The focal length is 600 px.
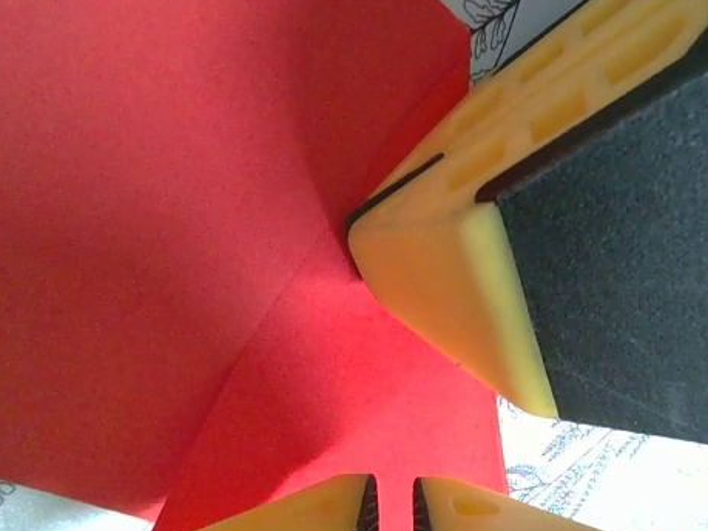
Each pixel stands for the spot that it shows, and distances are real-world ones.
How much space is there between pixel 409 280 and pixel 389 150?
27mm

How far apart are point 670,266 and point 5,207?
0.267 ft

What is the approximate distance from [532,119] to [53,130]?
0.062m

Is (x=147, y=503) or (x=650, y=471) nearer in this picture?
(x=147, y=503)

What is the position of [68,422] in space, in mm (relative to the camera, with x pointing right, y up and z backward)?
(-42, -23, -90)

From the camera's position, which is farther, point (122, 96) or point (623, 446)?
point (623, 446)

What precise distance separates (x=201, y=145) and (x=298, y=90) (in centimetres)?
1.7

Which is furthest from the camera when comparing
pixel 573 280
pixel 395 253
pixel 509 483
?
pixel 509 483

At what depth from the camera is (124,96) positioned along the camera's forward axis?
0.272ft

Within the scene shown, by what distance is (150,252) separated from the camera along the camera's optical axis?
8.9cm

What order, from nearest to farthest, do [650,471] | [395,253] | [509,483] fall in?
[395,253] < [509,483] < [650,471]

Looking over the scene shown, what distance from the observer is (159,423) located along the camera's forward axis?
9.7 cm

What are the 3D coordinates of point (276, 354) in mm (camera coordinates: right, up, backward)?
(-13, -15, -103)

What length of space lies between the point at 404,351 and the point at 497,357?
3.9cm

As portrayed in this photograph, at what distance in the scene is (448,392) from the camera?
0.123m

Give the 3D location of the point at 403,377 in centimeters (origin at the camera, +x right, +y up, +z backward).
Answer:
(1.0, -2.2, -11.7)

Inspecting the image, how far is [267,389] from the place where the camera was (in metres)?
0.103

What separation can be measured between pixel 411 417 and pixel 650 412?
0.175ft

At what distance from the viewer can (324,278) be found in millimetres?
104

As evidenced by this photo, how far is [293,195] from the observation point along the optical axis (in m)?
0.097

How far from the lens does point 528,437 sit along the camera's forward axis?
14.0 cm

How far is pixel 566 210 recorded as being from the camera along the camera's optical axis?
0.205 ft

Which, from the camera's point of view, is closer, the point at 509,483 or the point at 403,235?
the point at 403,235
